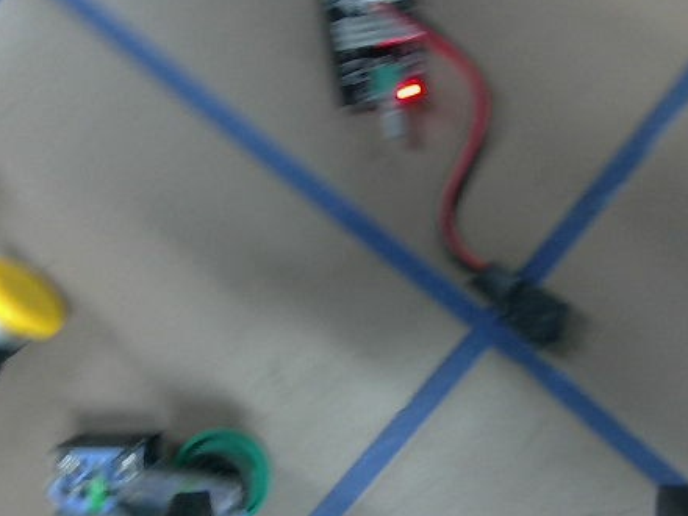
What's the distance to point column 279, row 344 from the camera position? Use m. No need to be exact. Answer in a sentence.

Seen from the camera, point column 279, row 344 lies at a depth of 0.29 meters.

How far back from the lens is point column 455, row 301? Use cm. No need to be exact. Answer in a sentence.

Measured from the camera, point column 455, row 301 is 29 centimeters away.

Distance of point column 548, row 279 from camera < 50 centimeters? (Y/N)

Y.

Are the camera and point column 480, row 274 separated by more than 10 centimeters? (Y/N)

Y.

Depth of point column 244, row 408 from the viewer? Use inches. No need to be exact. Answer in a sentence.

Relative to the camera, point column 244, row 408 sits at a depth of 12 inches.

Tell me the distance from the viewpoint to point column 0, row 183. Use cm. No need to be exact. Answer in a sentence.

The camera is separated from point column 0, row 183 by 30 centimeters.

